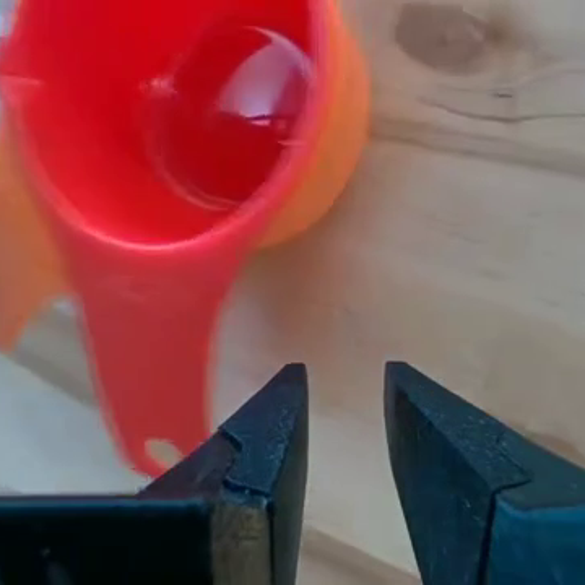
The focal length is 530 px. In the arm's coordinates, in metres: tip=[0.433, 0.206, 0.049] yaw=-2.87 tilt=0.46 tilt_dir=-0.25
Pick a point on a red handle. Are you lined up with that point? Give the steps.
Red handle: at (148, 382)
Going straight down, the gripper lands at: (405, 334)
Error right in the image ≈ -0.050 m
Error up in the image ≈ -0.006 m
Image right, in the arm's axes = (cos(yaw), sin(yaw)) = (cos(-2.87), sin(-2.87)) = (-0.963, -0.268)
Image up, in the arm's axes = (-sin(yaw), cos(yaw)) = (0.268, -0.963)
Move = error right × image right + error up × image up = -0.050 × (-0.963, -0.268) + (-0.006) × (0.268, -0.963) = (0.047, 0.019) m
Goal = tip + move = (0.433, 0.206) + (0.047, 0.019) = (0.480, 0.225) m
Length of the move = √(0.047² + 0.019²) = 0.051 m
Lined up (within 0.02 m)? 0.051 ≥ 0.02, so no
